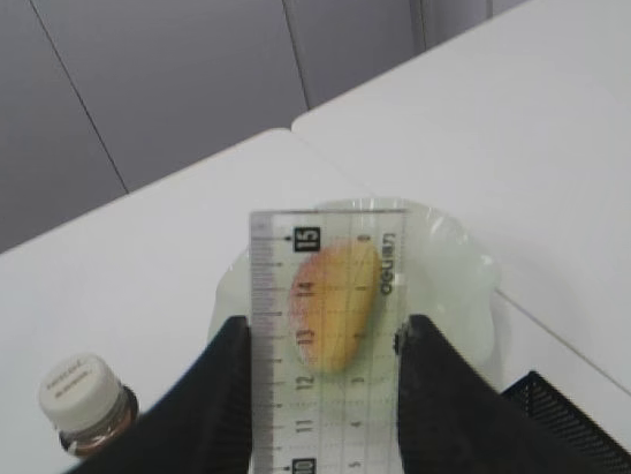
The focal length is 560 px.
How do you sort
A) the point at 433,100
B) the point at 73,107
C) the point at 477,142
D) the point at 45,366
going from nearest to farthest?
the point at 45,366
the point at 477,142
the point at 433,100
the point at 73,107

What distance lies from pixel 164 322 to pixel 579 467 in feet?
1.647

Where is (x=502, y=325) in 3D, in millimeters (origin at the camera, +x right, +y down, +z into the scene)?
(148, 70, 449)

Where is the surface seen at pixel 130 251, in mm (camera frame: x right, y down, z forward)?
(-205, 16, 636)

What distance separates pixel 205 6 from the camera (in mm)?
1066

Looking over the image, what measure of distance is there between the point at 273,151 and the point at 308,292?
0.639m

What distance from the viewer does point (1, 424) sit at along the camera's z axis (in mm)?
486

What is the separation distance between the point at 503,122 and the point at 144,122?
0.752 metres

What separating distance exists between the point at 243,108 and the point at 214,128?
75mm

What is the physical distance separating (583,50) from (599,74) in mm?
73

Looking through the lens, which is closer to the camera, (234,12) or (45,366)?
(45,366)

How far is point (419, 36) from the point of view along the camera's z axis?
4.824 feet

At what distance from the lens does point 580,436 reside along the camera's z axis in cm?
26.9

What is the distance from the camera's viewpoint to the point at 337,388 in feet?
0.386

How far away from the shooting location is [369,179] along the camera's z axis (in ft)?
2.097

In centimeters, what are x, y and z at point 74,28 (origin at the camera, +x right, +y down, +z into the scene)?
(-42.7, -37.0, 100.6)

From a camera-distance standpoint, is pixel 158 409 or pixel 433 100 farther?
pixel 433 100

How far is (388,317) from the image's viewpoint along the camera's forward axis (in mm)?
115

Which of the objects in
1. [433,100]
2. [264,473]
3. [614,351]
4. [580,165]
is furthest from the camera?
[433,100]

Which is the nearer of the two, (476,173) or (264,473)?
(264,473)

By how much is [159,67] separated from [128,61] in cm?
5.7

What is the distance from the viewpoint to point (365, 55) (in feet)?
4.337

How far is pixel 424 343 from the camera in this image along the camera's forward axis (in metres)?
0.102
